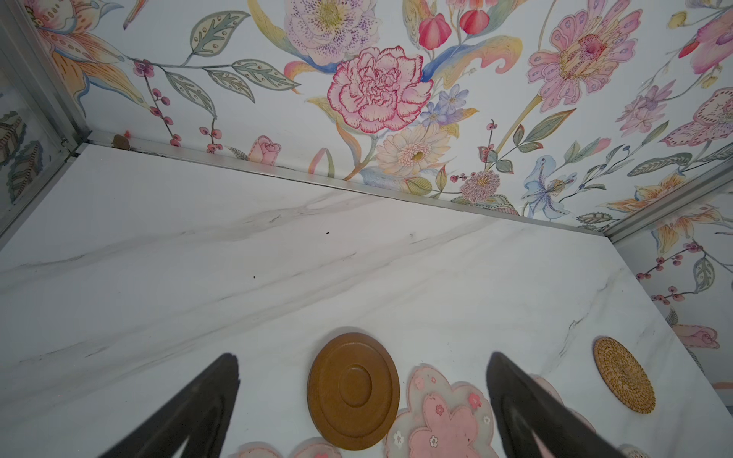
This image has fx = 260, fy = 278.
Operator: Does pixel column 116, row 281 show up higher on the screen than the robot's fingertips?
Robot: Yes.
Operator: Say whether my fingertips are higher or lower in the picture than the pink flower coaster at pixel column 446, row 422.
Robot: Higher.
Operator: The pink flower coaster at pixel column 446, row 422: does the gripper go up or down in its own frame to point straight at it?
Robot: Down.
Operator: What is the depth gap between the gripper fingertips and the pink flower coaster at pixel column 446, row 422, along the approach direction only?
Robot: 116 mm.
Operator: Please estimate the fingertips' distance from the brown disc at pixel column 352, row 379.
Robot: 241 mm.
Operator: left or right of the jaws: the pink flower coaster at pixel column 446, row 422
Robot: Right.
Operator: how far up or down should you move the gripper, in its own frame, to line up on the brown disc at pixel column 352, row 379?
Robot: Down by 201 mm.
